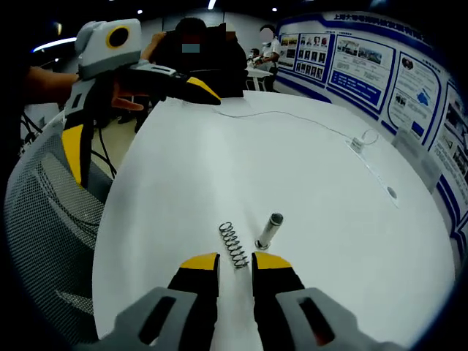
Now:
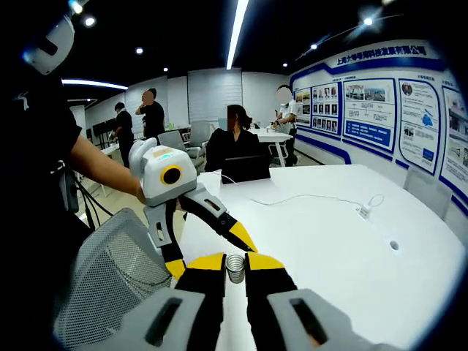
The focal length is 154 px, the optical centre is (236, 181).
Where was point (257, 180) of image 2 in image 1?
[227, 98]
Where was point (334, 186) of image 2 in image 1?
[317, 115]
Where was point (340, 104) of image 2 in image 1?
[329, 55]
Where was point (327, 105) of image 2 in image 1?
[314, 53]
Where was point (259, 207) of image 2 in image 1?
[225, 119]
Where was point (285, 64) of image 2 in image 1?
[274, 9]
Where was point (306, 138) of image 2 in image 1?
[286, 81]
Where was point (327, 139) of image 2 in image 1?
[310, 84]
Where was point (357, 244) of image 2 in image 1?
[350, 176]
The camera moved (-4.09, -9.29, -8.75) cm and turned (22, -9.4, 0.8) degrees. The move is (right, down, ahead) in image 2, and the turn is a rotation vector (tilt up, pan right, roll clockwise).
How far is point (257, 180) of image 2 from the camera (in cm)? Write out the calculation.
Same point in image 1: (227, 98)
Lens distortion: too large to triangulate
Estimated depth ≈ 70.2 cm
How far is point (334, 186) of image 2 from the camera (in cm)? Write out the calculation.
Same point in image 1: (317, 115)
Lens distortion: too large to triangulate
Estimated depth ≈ 60.5 cm
